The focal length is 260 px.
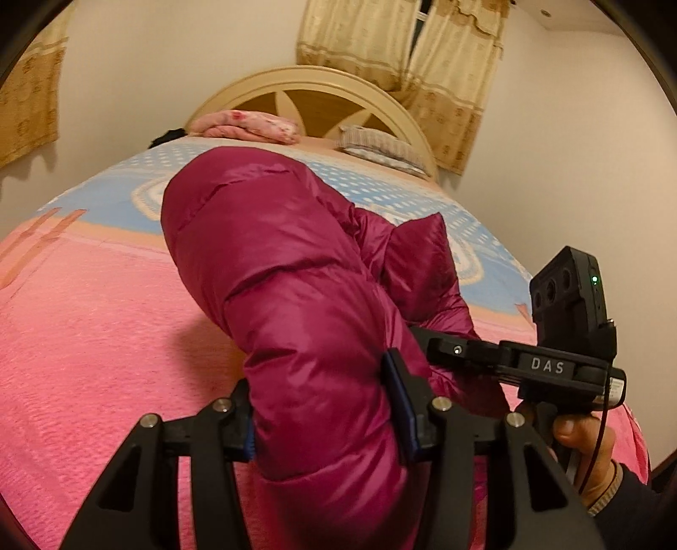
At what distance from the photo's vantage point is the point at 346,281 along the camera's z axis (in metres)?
0.104

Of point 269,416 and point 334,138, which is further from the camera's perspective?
point 334,138

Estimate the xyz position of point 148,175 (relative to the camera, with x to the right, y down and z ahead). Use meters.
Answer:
(-0.565, -0.346, 0.601)

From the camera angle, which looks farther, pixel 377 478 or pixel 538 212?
pixel 538 212

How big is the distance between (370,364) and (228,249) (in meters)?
0.074

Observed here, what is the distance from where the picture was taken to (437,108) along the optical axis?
4.700ft

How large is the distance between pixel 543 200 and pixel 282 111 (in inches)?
75.18

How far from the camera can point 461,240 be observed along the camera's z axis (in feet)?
2.612

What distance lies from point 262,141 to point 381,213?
0.803m

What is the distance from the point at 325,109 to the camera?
145.4 centimetres

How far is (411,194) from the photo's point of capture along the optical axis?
41.83 inches

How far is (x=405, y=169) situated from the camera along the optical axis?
141.7 centimetres

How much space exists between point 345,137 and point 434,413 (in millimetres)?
1650

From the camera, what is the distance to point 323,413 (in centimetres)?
7.5

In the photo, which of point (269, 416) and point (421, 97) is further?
point (421, 97)

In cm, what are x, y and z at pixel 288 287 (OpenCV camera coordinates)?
(-1.5, 0.0, 9.3)

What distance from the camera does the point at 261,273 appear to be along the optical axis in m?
0.094

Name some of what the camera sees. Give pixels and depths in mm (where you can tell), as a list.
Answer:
- grey striped pillow [381,146]: 1407 mm
- magenta puffer jacket [292,296]: 91 mm
- pink floral pillow [250,126]: 1075 mm
- bed [93,330]
- cream headboard [313,81]: 1315 mm
